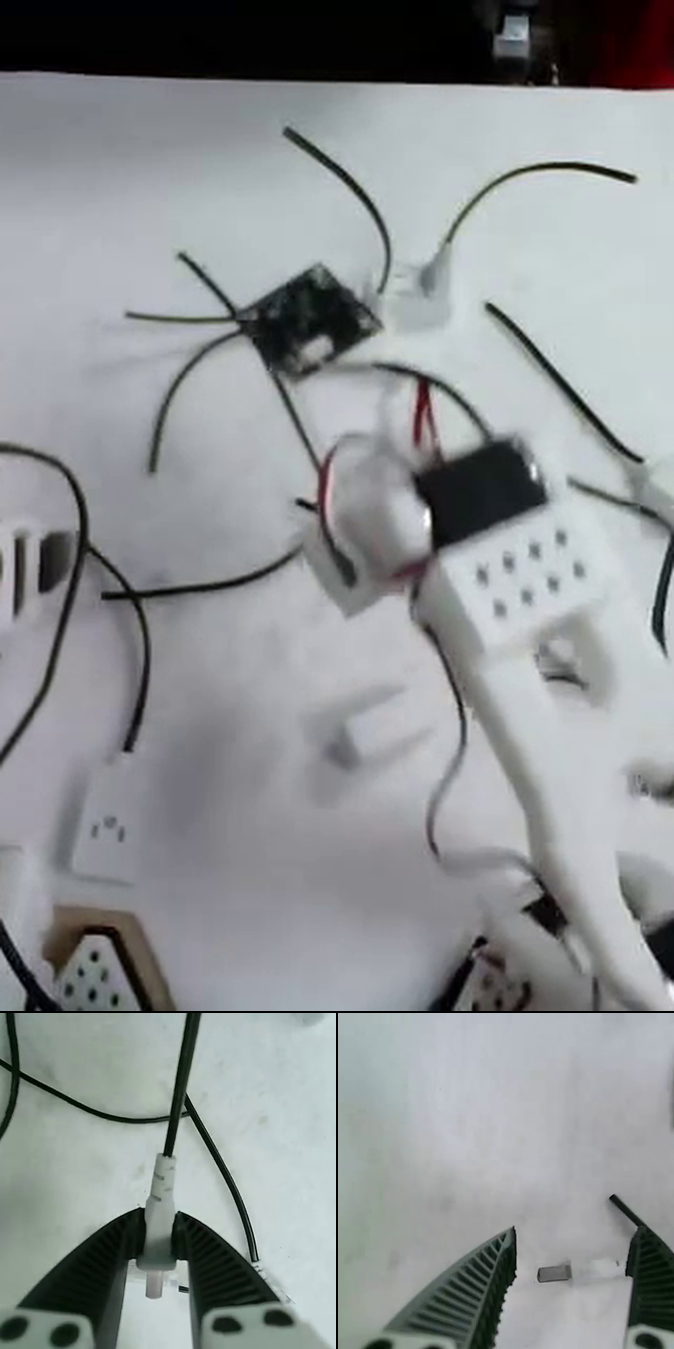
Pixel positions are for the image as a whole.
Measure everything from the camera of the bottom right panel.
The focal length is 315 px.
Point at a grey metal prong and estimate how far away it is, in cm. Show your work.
Position in the image: (555, 1274)
Opposite edges: (536, 1275), (571, 1271)
Apparent size = √((571 − 536)² + (1275 − 1271)²) = 35 px
Actual size ≈ 1.8 cm
Depth = focal length × actual size / apparent size = 315 × 1.8 / 35 = 16.2 cm
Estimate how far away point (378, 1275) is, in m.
0.172
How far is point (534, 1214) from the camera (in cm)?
16.9
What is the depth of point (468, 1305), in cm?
8.8
